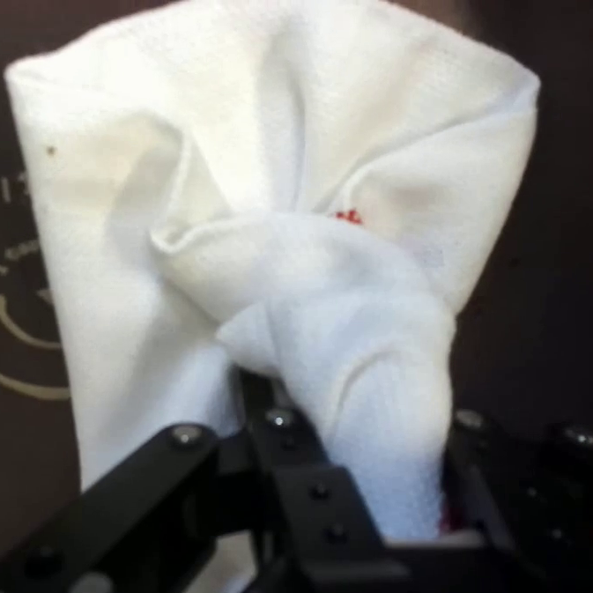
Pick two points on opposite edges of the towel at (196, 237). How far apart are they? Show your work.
Actual span ≈ 10.4 cm
Edges: (33, 210), (474, 284)
Span in pixels = √((474 - 33)² + (284 - 210)²) = 447 px
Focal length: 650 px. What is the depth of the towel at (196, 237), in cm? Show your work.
Distance from the camera = focal length · actual span / span in pixels = 650 · 10.4 / 447 = 15.1 cm
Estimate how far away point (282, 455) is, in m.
0.114
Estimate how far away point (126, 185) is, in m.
0.148
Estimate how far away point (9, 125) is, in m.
0.149
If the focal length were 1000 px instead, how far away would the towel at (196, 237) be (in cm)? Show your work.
Distance from the camera = focal length · actual span / span in pixels = 1000 · 10.4 / 447 = 23.3 cm
